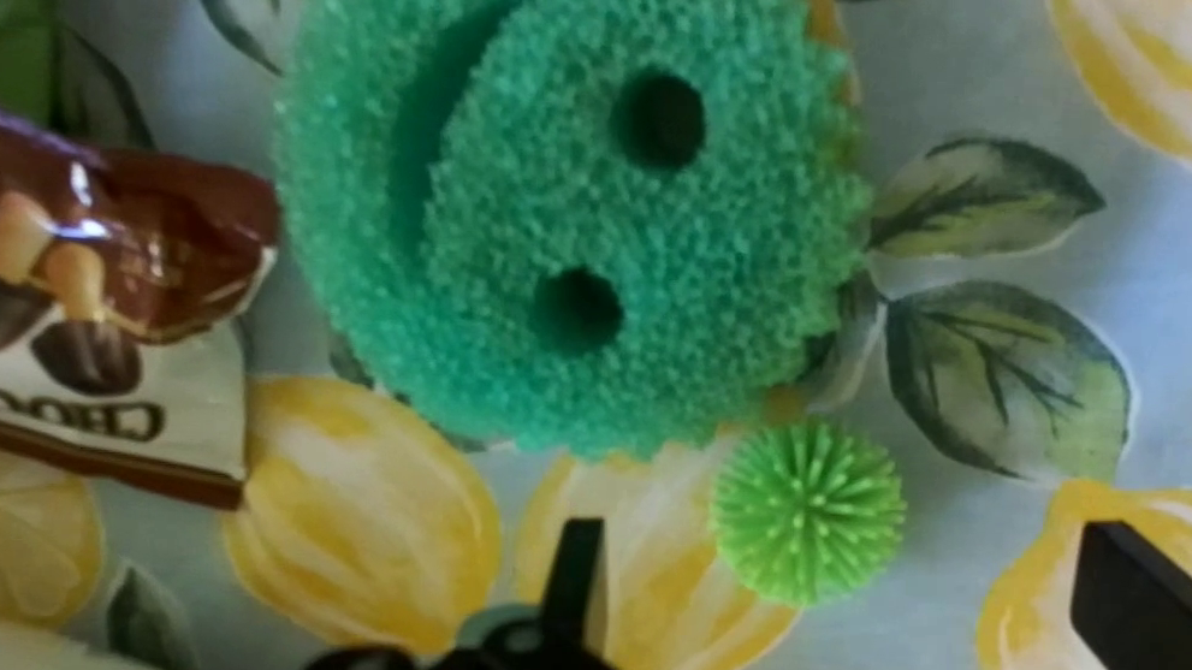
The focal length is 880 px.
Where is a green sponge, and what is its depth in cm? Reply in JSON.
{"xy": [630, 217], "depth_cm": 14.2}
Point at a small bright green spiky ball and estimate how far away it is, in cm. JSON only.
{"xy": [808, 514], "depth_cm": 17.0}
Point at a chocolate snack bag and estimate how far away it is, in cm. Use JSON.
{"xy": [75, 302], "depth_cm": 17.6}
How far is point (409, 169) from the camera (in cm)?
14.7
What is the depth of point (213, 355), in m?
0.194
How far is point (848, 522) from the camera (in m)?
0.169
